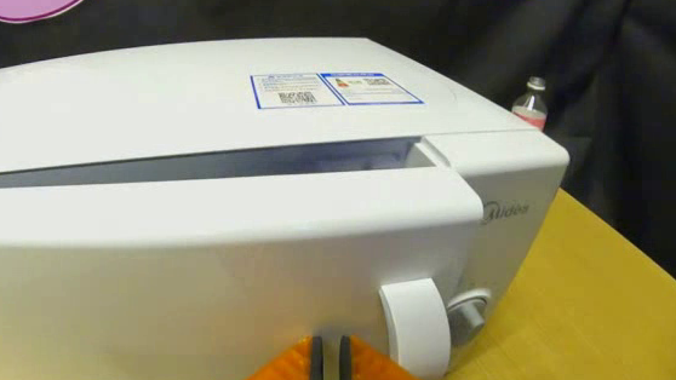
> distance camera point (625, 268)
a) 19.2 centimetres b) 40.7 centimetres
b)
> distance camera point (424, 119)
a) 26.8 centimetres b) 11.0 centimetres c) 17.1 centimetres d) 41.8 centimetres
c)
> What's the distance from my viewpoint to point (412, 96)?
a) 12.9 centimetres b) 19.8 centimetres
b)
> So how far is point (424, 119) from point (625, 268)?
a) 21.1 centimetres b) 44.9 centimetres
b)
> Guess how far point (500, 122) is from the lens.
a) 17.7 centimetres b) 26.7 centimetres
a)
